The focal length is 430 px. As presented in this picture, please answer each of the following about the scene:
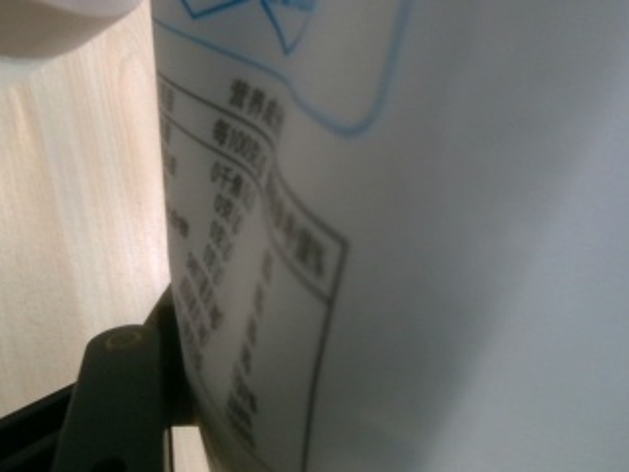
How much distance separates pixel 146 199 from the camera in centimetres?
20.7

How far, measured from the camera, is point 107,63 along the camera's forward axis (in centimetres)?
20.4

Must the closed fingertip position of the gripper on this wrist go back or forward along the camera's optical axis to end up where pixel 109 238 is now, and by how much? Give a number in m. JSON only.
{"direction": "forward", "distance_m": 0.066}

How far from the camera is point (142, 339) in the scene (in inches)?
3.16

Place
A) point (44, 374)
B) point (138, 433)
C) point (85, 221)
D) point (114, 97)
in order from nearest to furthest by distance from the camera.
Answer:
point (138, 433) < point (44, 374) < point (85, 221) < point (114, 97)

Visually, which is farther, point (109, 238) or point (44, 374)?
point (109, 238)

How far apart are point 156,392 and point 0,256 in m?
0.10

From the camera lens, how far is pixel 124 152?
0.20m

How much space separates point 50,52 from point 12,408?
4.44 inches

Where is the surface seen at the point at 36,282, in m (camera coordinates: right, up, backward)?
(-0.097, -0.016, -0.144)

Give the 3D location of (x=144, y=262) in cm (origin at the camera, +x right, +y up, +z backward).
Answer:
(-8.0, -1.2, -19.6)

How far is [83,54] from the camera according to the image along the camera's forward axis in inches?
7.50

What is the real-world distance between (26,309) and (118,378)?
0.309 ft

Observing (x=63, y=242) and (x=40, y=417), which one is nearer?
(x=40, y=417)

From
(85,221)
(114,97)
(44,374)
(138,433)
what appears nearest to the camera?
(138,433)

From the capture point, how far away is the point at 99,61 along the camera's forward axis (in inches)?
7.84

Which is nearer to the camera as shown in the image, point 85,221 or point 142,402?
point 142,402

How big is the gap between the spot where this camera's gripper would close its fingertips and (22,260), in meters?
0.11

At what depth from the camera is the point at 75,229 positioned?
0.16 m

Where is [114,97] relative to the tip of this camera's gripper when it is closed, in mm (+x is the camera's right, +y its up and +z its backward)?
(-101, 74, -91)

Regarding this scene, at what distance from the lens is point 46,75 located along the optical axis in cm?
16.8

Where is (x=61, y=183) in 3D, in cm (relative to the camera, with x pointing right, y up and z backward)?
(-10.0, 2.1, -16.3)

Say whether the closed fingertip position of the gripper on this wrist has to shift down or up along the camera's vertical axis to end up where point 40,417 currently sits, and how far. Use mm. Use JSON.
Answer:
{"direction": "down", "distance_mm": 25}

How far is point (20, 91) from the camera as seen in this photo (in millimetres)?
156

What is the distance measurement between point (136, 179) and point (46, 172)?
0.160 ft

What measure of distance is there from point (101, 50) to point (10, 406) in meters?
0.16
